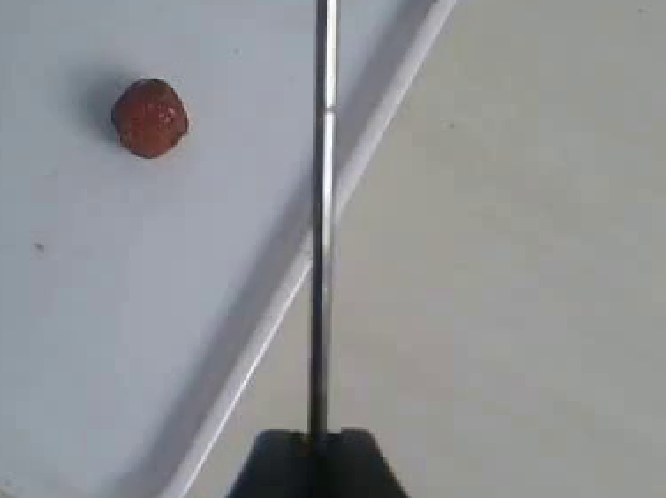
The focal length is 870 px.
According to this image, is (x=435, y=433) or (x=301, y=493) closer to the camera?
(x=301, y=493)

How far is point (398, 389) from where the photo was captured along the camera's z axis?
0.293 meters

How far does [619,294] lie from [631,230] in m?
0.022

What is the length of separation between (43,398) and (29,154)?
0.295 ft

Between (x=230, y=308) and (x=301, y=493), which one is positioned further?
(x=230, y=308)

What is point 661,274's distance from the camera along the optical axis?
11.59 inches

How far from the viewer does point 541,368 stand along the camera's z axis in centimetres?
29.1

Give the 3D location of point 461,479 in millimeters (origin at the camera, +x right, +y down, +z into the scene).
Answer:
(42, 75, 285)

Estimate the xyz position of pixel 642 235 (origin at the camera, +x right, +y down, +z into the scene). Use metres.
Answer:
(0.104, -0.004, 0.298)

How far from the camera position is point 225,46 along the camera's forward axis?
0.325 meters

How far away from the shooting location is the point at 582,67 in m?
0.313

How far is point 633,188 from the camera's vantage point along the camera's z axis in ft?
0.989

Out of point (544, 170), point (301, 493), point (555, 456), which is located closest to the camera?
point (301, 493)

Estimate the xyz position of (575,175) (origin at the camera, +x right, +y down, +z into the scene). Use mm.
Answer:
(83, -25, 304)

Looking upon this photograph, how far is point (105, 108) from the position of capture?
32.3 centimetres

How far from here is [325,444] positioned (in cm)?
11.1

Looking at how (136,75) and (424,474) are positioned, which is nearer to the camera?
(424,474)

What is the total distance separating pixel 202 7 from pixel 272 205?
83 mm

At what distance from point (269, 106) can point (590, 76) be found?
0.115 metres

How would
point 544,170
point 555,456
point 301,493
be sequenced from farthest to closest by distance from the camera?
point 544,170
point 555,456
point 301,493

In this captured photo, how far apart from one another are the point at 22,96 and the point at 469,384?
7.69 inches

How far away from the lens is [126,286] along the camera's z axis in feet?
1.008

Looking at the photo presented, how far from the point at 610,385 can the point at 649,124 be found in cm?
9.2
